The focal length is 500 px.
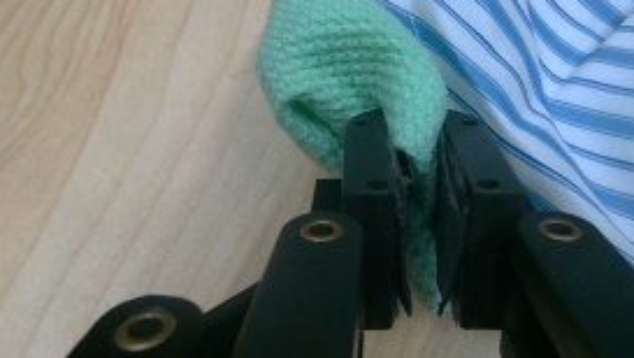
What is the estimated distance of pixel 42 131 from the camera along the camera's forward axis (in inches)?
5.81

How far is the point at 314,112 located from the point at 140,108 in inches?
2.63

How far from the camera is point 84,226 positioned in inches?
5.43

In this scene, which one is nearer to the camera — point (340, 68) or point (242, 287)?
point (340, 68)

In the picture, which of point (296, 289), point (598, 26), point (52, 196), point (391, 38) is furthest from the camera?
point (52, 196)

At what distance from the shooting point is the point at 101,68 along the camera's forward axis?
15.3cm

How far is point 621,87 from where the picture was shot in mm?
107

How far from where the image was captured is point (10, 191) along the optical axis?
0.14m

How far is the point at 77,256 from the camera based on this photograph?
135 mm

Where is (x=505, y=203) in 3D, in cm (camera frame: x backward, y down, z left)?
(-7.4, 0.4, -2.9)

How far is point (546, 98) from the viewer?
11.1cm

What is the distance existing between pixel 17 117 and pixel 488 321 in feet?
0.45

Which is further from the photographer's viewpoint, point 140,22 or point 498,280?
point 140,22

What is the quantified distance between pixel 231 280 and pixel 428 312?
0.165 ft

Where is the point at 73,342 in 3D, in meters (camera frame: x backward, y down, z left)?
(-0.129, 0.039, 0.058)

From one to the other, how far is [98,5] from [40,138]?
0.148 feet

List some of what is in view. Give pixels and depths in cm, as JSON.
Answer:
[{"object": "striped cloth", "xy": [591, 10], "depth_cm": 12.0}, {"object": "green cloth", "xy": [349, 66], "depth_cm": 9.5}]

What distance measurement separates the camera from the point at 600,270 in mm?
61
